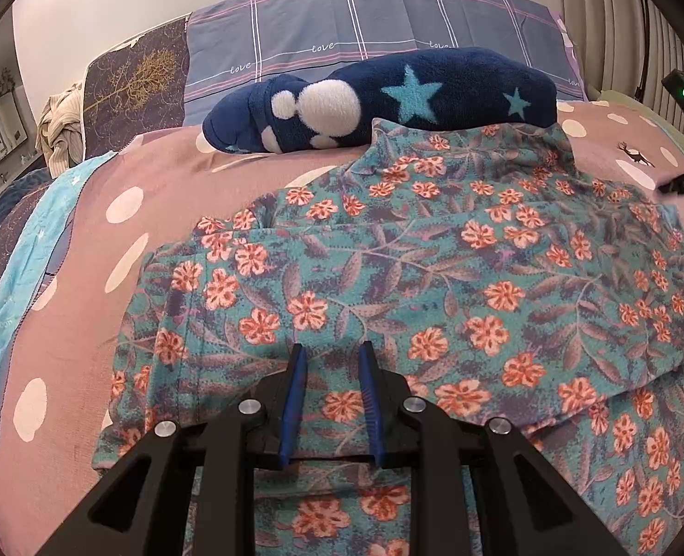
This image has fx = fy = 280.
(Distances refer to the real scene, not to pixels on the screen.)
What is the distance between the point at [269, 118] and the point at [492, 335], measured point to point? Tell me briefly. Somewhere around 0.269 m.
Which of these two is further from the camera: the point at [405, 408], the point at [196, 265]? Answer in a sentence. The point at [196, 265] is further away.
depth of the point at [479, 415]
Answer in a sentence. It's 0.085 m away.
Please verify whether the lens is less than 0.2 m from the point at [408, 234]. Yes.
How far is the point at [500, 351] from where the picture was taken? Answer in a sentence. It's roughly 0.099 m from the lens.
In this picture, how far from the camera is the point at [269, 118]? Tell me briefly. Around 0.247 m.
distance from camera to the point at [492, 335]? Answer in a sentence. I'd estimate 0.105 m.
